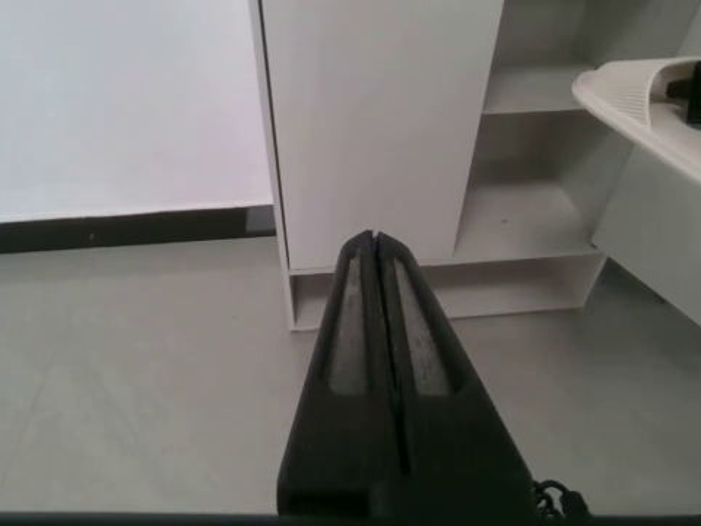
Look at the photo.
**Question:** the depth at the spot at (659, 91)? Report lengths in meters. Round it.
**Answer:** The depth is 0.32 meters.

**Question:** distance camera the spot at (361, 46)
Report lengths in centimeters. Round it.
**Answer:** Estimated at 43 centimeters.

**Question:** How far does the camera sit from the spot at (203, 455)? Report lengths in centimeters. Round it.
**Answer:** I'd say 55 centimeters.

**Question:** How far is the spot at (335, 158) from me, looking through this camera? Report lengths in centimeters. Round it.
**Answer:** The depth is 50 centimeters.

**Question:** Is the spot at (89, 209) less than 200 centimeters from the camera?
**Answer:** Yes

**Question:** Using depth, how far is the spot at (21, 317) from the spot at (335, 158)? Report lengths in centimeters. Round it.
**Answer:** Around 53 centimeters.

